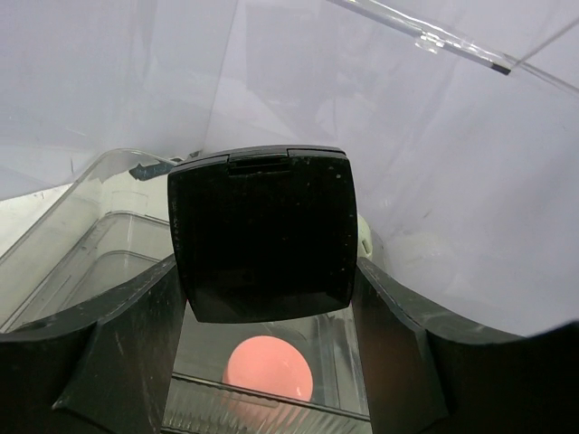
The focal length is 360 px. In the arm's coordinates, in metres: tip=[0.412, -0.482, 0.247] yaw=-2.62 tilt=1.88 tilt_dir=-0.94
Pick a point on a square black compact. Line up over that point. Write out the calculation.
Square black compact: pixel (262, 235)
Where the gripper would land: (269, 260)
Offset right in the picture ≈ -0.009 m
Offset up in the picture ≈ -0.011 m (measured parallel to the ground, though from here the point appears above the landing spot)
Picture right, in the arm's axes = (cos(yaw), sin(yaw)) = (cos(-2.62), sin(-2.62)) = (-0.867, -0.498)
Picture up, in the arm's axes = (-sin(yaw), cos(yaw)) = (0.498, -0.867)
Move = offset right × picture right + offset up × picture up = -0.009 × (-0.867, -0.498) + (-0.011) × (0.498, -0.867) = (0.002, 0.014) m
New position = tip + move = (0.412, -0.482) + (0.002, 0.014) = (0.414, -0.468) m
Length of the move = √(0.002² + 0.014²) = 0.014 m
Lined up to begin with (within 0.02 m)? 0.014 < 0.02, so yes
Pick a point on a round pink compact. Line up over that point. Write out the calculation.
Round pink compact: pixel (270, 366)
Where the gripper would land: (269, 260)
Offset right in the picture ≈ 0.031 m
Offset up in the picture ≈ 0.024 m (measured parallel to the ground, though from here the point appears below the landing spot)
Picture right, in the arm's axes = (cos(yaw), sin(yaw)) = (cos(-2.62), sin(-2.62)) = (-0.867, -0.498)
Picture up, in the arm's axes = (-sin(yaw), cos(yaw)) = (0.498, -0.867)
Move = offset right × picture right + offset up × picture up = 0.031 × (-0.867, -0.498) + 0.024 × (0.498, -0.867) = (-0.015, -0.036) m
New position = tip + move = (0.412, -0.482) + (-0.015, -0.036) = (0.397, -0.518) m
Length of the move = √((-0.015)² + (-0.036)²) = 0.039 m
Lined up to begin with (within 0.02 m)? 0.039 ≥ 0.02, so no
